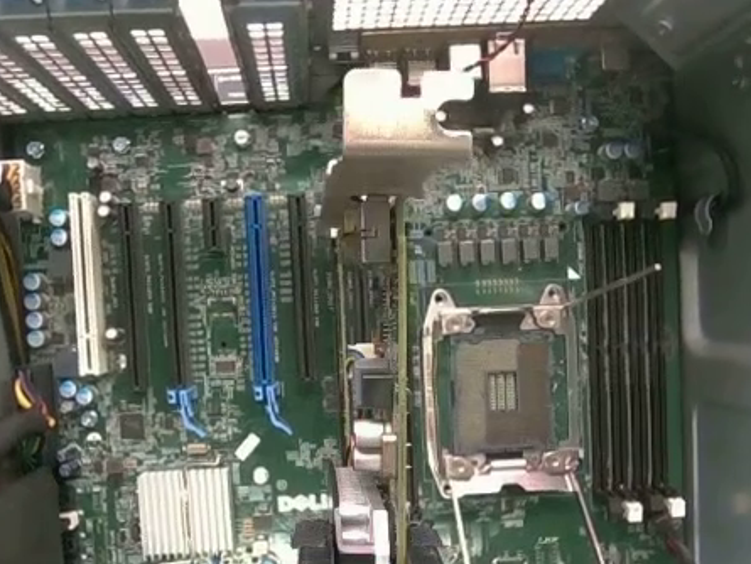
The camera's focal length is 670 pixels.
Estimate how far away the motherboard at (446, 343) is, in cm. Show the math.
Physical size ≈ 30.8 cm
Edge pixels: (52, 367), (675, 330)
Size in the image = √((675 - 52)² + (367 - 330)²) = 624 px
Distance from the camera = focal length · physical size / size in the image = 670 · 30.8 / 624 = 33.1 cm
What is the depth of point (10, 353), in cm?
31.7
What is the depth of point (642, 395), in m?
0.328
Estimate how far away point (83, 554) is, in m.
0.325
